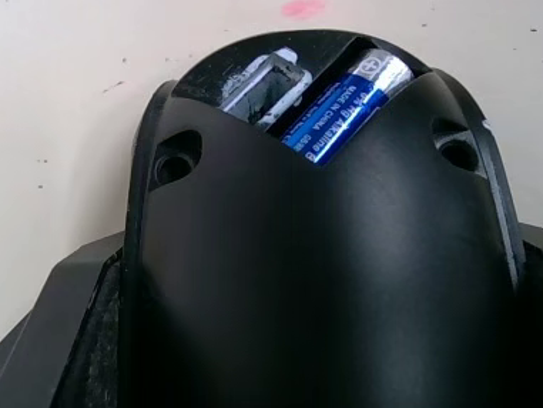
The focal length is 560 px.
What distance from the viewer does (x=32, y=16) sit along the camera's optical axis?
0.415 feet

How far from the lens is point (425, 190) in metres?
0.083

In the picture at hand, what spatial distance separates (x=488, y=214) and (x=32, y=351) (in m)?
0.065

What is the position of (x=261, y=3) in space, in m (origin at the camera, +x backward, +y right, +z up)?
(-0.124, -0.002, 0.045)

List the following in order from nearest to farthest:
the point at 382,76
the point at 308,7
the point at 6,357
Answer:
1. the point at 6,357
2. the point at 382,76
3. the point at 308,7

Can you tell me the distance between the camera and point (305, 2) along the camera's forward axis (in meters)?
0.124

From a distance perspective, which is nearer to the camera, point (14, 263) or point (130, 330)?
point (130, 330)

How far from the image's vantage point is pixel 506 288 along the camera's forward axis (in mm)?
80

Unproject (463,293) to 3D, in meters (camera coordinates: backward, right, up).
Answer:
(-0.077, 0.027, -0.012)

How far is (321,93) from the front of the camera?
93mm

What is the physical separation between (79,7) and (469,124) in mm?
91

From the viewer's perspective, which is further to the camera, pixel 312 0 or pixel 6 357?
pixel 312 0

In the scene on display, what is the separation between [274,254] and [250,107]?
2.7 centimetres

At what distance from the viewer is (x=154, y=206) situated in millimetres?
84

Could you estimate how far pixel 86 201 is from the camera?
11.0 centimetres

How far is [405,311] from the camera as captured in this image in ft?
0.249

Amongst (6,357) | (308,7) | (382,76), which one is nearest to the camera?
(6,357)

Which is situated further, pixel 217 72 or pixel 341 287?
pixel 217 72

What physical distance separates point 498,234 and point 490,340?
1.6 cm

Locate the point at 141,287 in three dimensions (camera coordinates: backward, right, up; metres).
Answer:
(-0.079, -0.018, -0.012)

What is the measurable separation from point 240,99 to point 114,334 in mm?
43

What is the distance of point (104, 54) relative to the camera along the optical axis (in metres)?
0.122

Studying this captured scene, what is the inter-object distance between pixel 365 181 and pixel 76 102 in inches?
2.70
